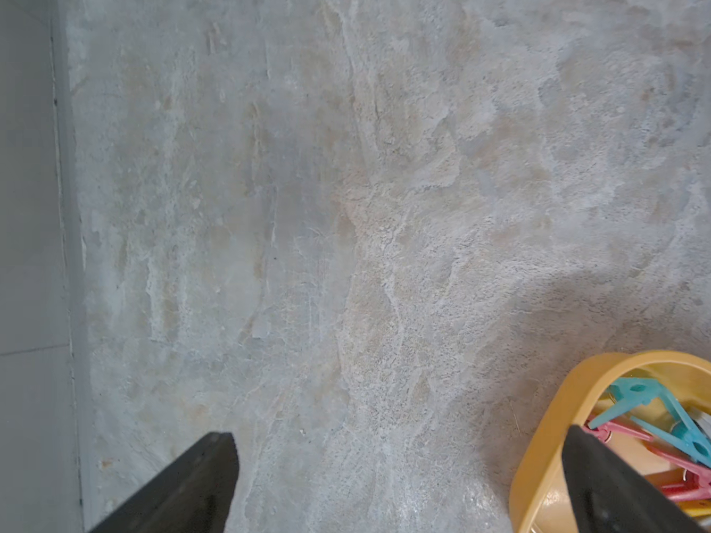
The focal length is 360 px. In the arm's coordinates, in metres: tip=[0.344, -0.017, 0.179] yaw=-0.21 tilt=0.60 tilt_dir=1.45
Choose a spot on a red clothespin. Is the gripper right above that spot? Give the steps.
Red clothespin: at (704, 485)
Spot straight below the gripper: (417, 346)
Error right in the image ≈ 0.180 m
Error up in the image ≈ -0.076 m
Image right, in the arm's axes = (cos(yaw), sin(yaw)) = (cos(-0.21), sin(-0.21)) = (0.978, -0.208)
Image up, in the arm's axes = (-sin(yaw), cos(yaw)) = (0.208, 0.978)
Move = error right × image right + error up × image up = 0.180 × (0.978, -0.208) + (-0.076) × (0.208, 0.978) = (0.160, -0.112) m
Goal = tip + move = (0.344, -0.017) + (0.160, -0.112) = (0.504, -0.129) m
Length of the move = √(0.160² + (-0.112)²) = 0.195 m
Lined up (within 0.02 m)? 0.195 ≥ 0.02, so no
